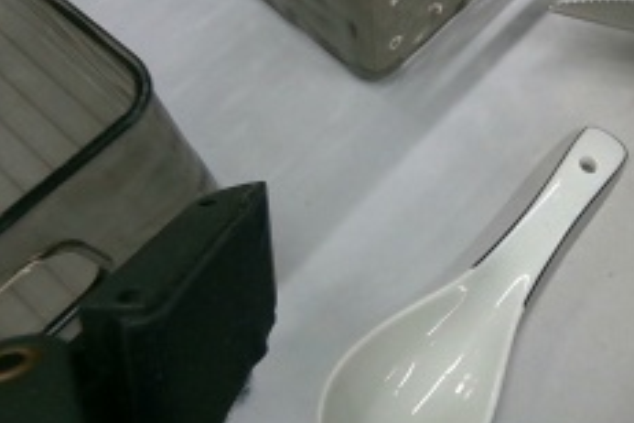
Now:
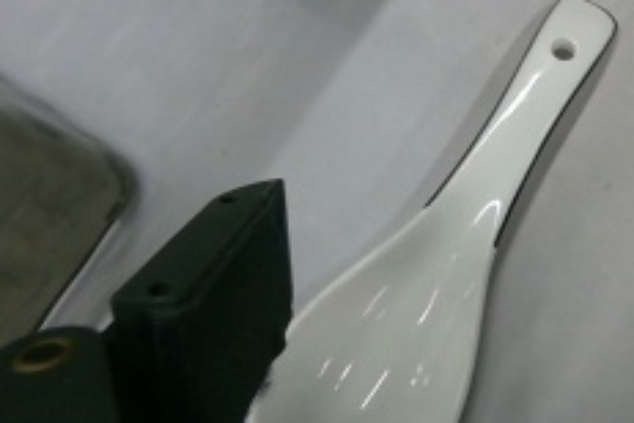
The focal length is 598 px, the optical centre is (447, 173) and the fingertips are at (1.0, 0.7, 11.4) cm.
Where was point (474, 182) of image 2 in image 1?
[513, 253]
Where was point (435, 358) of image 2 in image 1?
[474, 380]
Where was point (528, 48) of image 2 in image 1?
[562, 159]
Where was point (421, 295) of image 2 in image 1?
[460, 337]
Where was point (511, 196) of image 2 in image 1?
[540, 269]
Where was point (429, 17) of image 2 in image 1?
[484, 124]
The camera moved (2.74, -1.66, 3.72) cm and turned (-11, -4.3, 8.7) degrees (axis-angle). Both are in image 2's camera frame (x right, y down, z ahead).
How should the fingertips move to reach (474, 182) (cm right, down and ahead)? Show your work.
Same point in image 1: (513, 253)
Lens distortion: small
With the camera's turn undone = (513, 253) rotated by (11, 4.3, -8.7) degrees = (561, 124)
Disparity in x = 561 − 474 = 87 px
Pixels from centre = 561 − 447 = 114 px
Depth = (focal length × move right − pixels from centre × move ahead) ÷ disparity = (598 × 2.74 − 114 × 3.72) ÷ 87 = (1638.52 − 424.08) ÷ 87 = 1214.44 ÷ 87 = 14.0 cm
Right of the camera = (x − centre x) × depth ÷ focal length = (474 − 447) × 14.0 ÷ 598 = 0.6 cm
Down from the camera = (y − centre y) × depth ÷ focal length = (182 − 173) × 14.0 ÷ 598 = 0.2 cm
From the fingertips = (right, down, depth) − fingertips = (0.6, 0.2, 14.0) − (1.0, 0.7, 11.4) = (-0.4, -0.5, 2.6) cm
Between the fingers? no
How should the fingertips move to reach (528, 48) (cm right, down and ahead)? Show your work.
Same point in image 1: (562, 159)
Lens distortion: small
With the camera's turn undone = (562, 159) rotated by (11, 4.3, -8.7) degrees = (600, 19)
Disparity in x = 600 − 528 = 72 px
Pixels from centre = 600 − 447 = 153 px
Depth = (focal length × move right − pixels from centre × move ahead) ÷ disparity = (598 × 2.74 − 153 × 3.72) ÷ 72 = (1638.52 − 569.16) ÷ 72 = 1069.36 ÷ 72 = 14.9 cm
Right of the camera = (x − centre x) × depth ÷ focal length = (528 − 447) × 14.9 ÷ 598 = 2.0 cm
Down from the camera = (y − centre y) × depth ÷ focal length = (48 − 173) × 14.9 ÷ 598 = -3.1 cm
From the fingertips = (right, down, depth) − fingertips = (2.0, -3.1, 14.9) − (1.0, 0.7, 11.4) = (1.0, -3.8, 3.5) cm
Between the fingers? no
